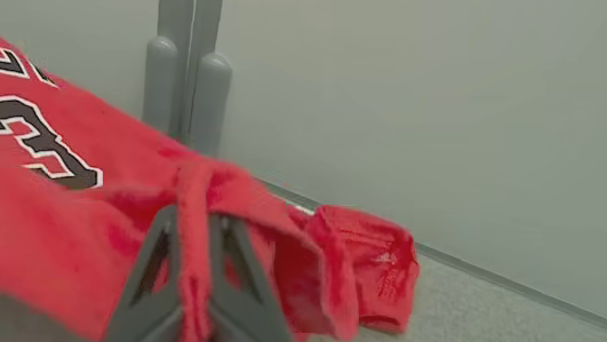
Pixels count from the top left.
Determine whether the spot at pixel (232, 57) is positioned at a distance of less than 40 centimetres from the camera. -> no
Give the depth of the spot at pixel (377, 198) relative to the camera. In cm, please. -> 69.1 centimetres
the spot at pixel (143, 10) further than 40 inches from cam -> no
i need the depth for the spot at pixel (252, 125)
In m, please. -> 0.669 metres
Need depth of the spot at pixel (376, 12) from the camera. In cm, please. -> 55.4 centimetres
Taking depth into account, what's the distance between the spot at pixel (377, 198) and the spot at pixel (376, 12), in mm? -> 227 millimetres
